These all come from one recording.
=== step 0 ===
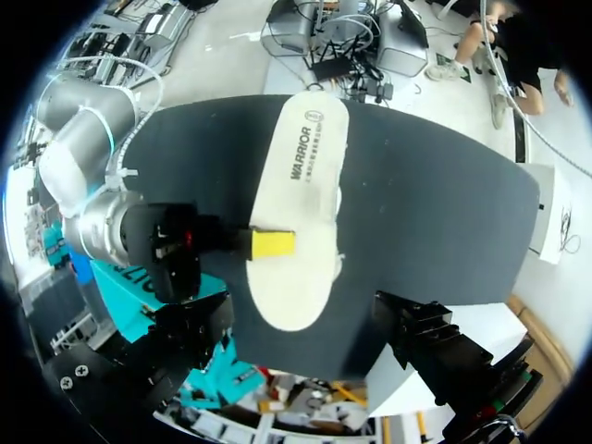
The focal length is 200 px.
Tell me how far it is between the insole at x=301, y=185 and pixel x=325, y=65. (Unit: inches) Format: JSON {"result_in": 38.6}
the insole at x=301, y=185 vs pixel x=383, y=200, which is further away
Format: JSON {"result": "pixel x=383, y=200"}
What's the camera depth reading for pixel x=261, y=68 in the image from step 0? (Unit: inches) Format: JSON {"result_in": 34.5}
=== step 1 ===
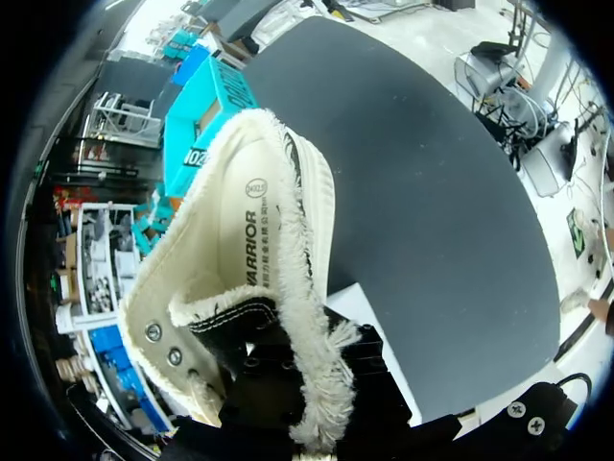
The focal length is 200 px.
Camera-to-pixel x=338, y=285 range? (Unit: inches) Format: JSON {"result_in": 14.5}
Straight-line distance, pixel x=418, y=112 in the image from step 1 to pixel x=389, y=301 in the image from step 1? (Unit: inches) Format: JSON {"result_in": 13.5}
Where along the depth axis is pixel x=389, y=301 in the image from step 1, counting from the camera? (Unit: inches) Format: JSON {"result_in": 12.6}
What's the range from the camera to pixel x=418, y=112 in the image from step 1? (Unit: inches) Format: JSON {"result_in": 11.1}
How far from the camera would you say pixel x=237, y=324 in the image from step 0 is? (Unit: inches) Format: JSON {"result_in": 16.8}
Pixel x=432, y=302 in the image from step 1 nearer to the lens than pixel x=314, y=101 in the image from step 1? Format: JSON {"result": true}
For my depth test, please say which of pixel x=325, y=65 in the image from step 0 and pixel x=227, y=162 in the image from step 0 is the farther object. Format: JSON {"result": "pixel x=325, y=65 in the image from step 0"}
